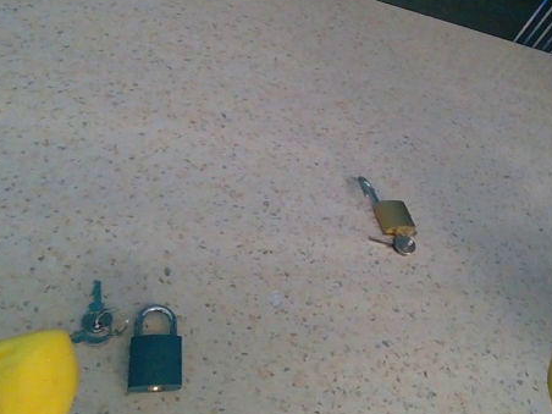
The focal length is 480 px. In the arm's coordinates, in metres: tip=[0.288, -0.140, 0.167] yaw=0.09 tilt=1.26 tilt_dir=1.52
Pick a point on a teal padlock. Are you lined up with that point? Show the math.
Teal padlock: pixel (155, 348)
Going straight down, the gripper lands: below the picture
Gap right in the picture ≈ -0.021 m
Gap up in the picture ≈ 0.060 m
Picture right, in the arm's axes = (cos(yaw), sin(yaw)) = (cos(0.09), sin(0.09)) = (0.996, 0.090)
Picture up, in the arm's axes = (-sin(yaw), cos(yaw)) = (-0.090, 0.996)
Move = gap right × picture right + gap up × picture up = -0.021 × (0.996, 0.090) + 0.060 × (-0.090, 0.996) = (-0.026, 0.058) m
New position = tip + move = (0.288, -0.140) + (-0.026, 0.058) = (0.262, -0.082) m
Length of the move = √((-0.026)² + 0.058²) = 0.064 m
Lined up (within 0.02 m)? 0.064 ≥ 0.02, so no
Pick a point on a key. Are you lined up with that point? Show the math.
Key: pixel (94, 321)
Going straight down, the gripper lands: below the picture
Gap right in the picture ≈ -0.052 m
Gap up in the picture ≈ 0.071 m
Picture right, in the arm's axes = (cos(yaw), sin(yaw)) = (cos(0.09), sin(0.09)) = (0.996, 0.090)
Picture up, in the arm's axes = (-sin(yaw), cos(yaw)) = (-0.090, 0.996)
Move = gap right × picture right + gap up × picture up = -0.052 × (0.996, 0.090) + 0.071 × (-0.090, 0.996) = (-0.058, 0.066) m
New position = tip + move = (0.288, -0.140) + (-0.058, 0.066) = (0.230, -0.074) m
Length of the move = √((-0.058)² + 0.066²) = 0.088 m
Lined up (within 0.02 m)? 0.088 ≥ 0.02, so no
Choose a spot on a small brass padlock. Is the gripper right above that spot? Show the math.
Small brass padlock: pixel (393, 216)
Going straight down, the gripper lands: below the picture
Gap right in the picture ≈ 0.123 m
Gap up in the picture ≈ 0.185 m
Picture right, in the arm's axes = (cos(yaw), sin(yaw)) = (cos(0.09), sin(0.09)) = (0.996, 0.090)
Picture up, in the arm's axes = (-sin(yaw), cos(yaw)) = (-0.090, 0.996)
Move = gap right × picture right + gap up × picture up = 0.123 × (0.996, 0.090) + 0.185 × (-0.090, 0.996) = (0.106, 0.195) m
New position = tip + move = (0.288, -0.140) + (0.106, 0.195) = (0.394, 0.055) m
Length of the move = √(0.106² + 0.195²) = 0.222 m
Lined up (within 0.02 m)? 0.222 ≥ 0.02, so no
